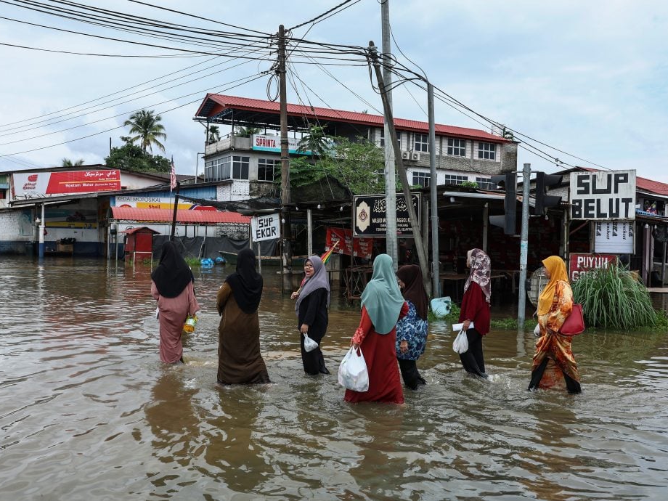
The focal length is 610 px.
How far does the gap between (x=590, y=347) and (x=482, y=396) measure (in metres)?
3.94

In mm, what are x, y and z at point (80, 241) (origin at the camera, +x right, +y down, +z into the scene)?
(-16418, -589, 39760)

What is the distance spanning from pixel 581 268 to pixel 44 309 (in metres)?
11.3

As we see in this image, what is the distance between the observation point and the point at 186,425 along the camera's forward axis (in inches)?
213

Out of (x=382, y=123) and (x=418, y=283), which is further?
(x=382, y=123)

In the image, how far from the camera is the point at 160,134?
2087 inches

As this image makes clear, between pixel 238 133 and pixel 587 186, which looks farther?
pixel 238 133

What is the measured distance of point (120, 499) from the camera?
389cm

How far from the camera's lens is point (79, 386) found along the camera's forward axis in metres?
6.66

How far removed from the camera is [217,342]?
1006cm

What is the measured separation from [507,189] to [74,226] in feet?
116

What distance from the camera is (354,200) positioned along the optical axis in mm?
14734

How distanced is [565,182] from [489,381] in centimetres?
1078

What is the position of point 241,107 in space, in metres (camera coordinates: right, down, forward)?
(-5.43, -8.38, 36.07)

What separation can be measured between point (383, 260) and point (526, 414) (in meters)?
2.00

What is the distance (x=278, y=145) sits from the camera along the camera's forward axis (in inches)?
1501

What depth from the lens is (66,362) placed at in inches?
309

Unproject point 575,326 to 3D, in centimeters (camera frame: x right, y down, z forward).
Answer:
(246, 77, 625)

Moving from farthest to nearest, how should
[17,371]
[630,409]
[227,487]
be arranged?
1. [17,371]
2. [630,409]
3. [227,487]

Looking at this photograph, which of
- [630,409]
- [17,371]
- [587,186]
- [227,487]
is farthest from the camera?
[587,186]

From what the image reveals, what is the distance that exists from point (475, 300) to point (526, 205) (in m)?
3.88

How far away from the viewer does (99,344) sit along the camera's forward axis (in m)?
9.23

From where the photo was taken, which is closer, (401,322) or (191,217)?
(401,322)
